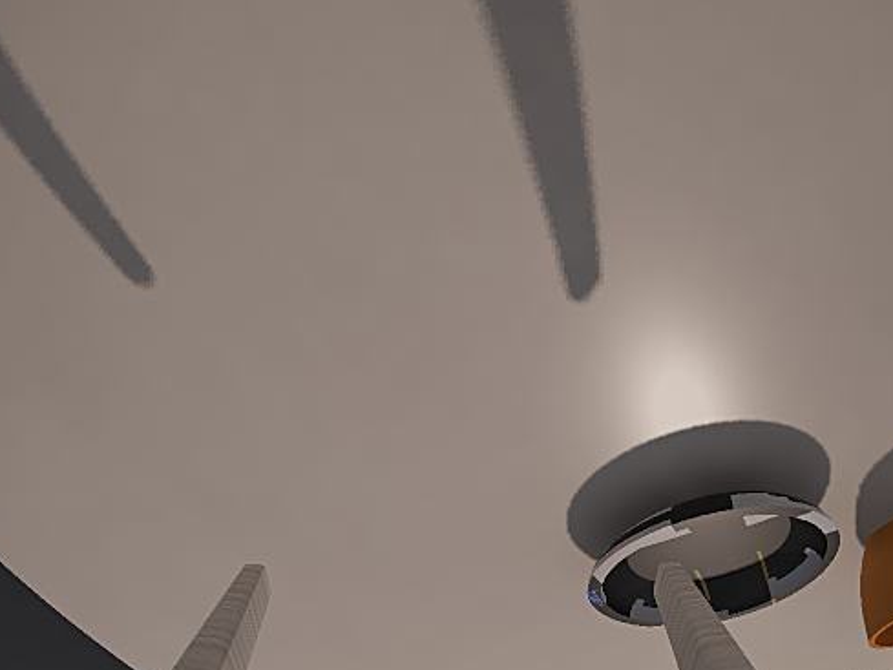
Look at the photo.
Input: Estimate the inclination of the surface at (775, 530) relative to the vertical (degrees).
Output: 90
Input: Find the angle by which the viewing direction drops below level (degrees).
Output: 48
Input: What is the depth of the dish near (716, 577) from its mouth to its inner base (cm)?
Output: 1.1
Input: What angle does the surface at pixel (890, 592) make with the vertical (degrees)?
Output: 5
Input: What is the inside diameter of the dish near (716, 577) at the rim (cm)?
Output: 7.4
